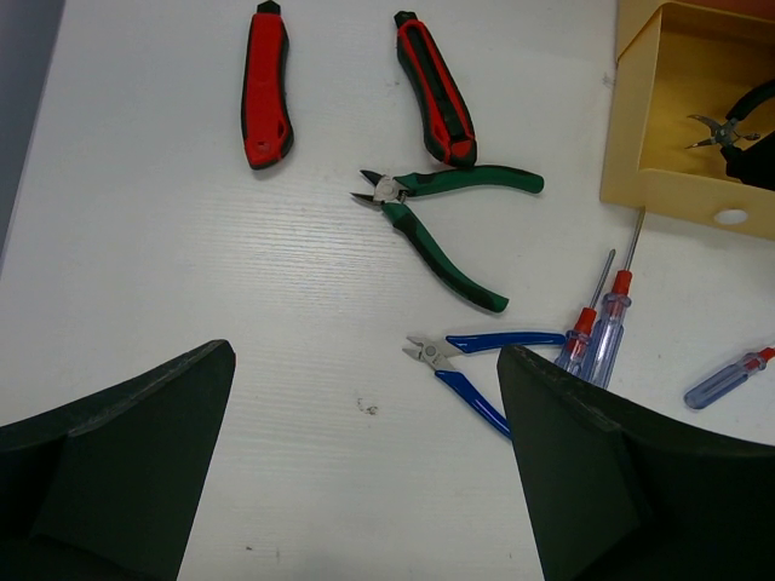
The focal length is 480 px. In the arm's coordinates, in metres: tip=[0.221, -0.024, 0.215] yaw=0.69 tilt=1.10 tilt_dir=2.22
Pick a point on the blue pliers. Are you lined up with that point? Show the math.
Blue pliers: at (431, 351)
Spot straight below the gripper: (352, 380)
Error right in the image: about 0.060 m
Error up in the image: about 0.022 m
Image right, in the arm's axes = (cos(yaw), sin(yaw)) = (cos(0.69), sin(0.69)) = (0.771, 0.637)
Image up, in the arm's axes = (-sin(yaw), cos(yaw)) = (-0.637, 0.771)
Move = error right * image right + error up * image up = 0.060 * (0.771, 0.637) + 0.022 * (-0.637, 0.771) = (0.032, 0.055) m
Target = tip + move = (0.221, -0.024) + (0.032, 0.055) = (0.253, 0.031) m
Distance to move = sqrt(0.032^2 + 0.055^2) = 0.064 m
Lined up (within 0.02 m)? 0.064 >= 0.02, so no
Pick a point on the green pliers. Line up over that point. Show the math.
Green pliers: at (391, 190)
Spot straight below the gripper: (352, 380)
Error right in the image: about 0.028 m
Error up in the image: about 0.147 m
Image right, in the arm's axes = (cos(yaw), sin(yaw)) = (cos(0.69), sin(0.69)) = (0.771, 0.637)
Image up, in the arm's axes = (-sin(yaw), cos(yaw)) = (-0.637, 0.771)
Move = error right * image right + error up * image up = 0.028 * (0.771, 0.637) + 0.147 * (-0.637, 0.771) = (-0.072, 0.131) m
Target = tip + move = (0.221, -0.024) + (-0.072, 0.131) = (0.149, 0.107) m
Distance to move = sqrt((-0.072)^2 + 0.131^2) = 0.149 m
Lined up before the move (within 0.02 m)? 0.149 >= 0.02, so no
